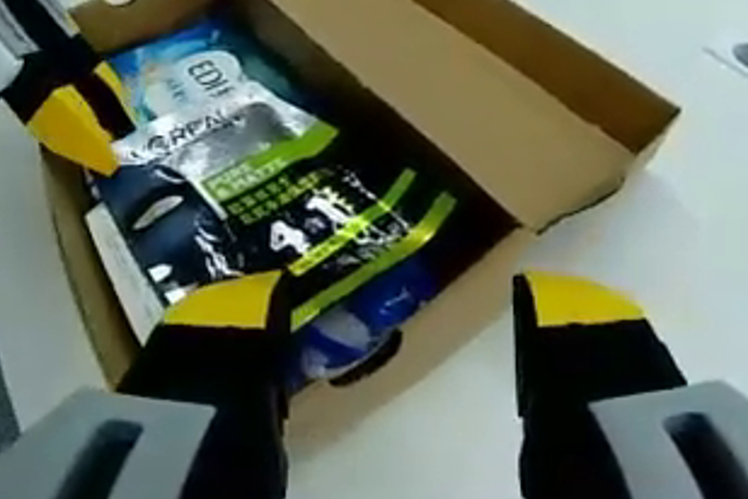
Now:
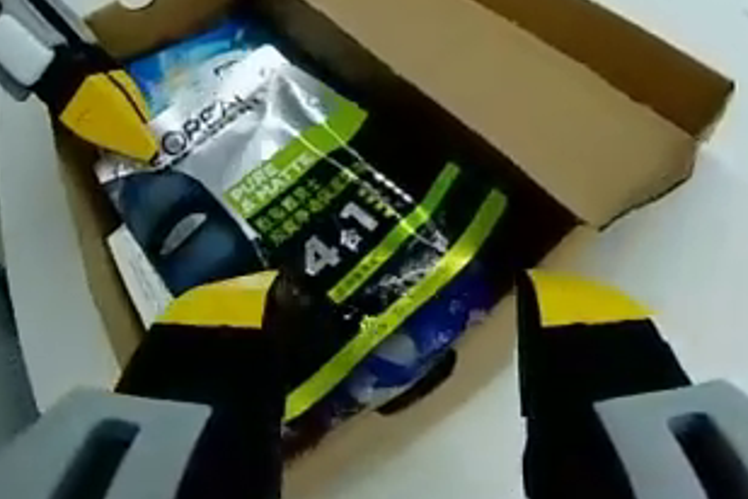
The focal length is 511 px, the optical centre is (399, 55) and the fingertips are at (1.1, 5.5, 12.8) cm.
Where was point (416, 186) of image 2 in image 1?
[378, 186]
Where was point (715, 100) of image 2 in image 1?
[659, 123]
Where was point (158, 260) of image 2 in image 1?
[131, 235]
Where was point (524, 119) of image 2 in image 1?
[475, 131]
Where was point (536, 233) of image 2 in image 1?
[478, 233]
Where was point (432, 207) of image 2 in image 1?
[390, 205]
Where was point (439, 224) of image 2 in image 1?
[394, 220]
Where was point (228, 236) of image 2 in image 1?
[201, 216]
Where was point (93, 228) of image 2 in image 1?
[72, 209]
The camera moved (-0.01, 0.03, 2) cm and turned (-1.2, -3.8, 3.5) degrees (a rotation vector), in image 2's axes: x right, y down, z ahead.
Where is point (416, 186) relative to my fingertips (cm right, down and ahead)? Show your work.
Match in image 1: (378, 186)
Lens distortion: too large to triangulate
Estimated depth ≈ 20.2 cm
Right of the camera = (x - centre x) × depth / focal length = (416 - 399) × 20.2 / 511 = 0.7 cm
Down from the camera = (y - centre y) × depth / focal length = (186 - 55) × 20.2 / 511 = 5.2 cm
From the fingertips = (right, down, depth) - fingertips = (0.7, 5.2, 20.2) - (1.1, 5.5, 12.8) = (-0.4, -0.3, 7.4) cm
If I closed now, would that point be between the fingertips? no
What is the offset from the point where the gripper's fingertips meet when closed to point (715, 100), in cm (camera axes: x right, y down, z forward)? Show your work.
Match in image 1: (659, 123)
Lens distortion: too large to triangulate
Estimated depth ≈ 25.0 cm
Right of the camera ≈ 17.9 cm
Down from the camera ≈ 2.6 cm
From the fingertips = (right, down, depth) - fingertips = (17.9, 2.6, 25.0) - (1.1, 5.5, 12.8) = (16.8, -2.9, 12.2) cm
If I closed now, would that point be between the fingertips? no
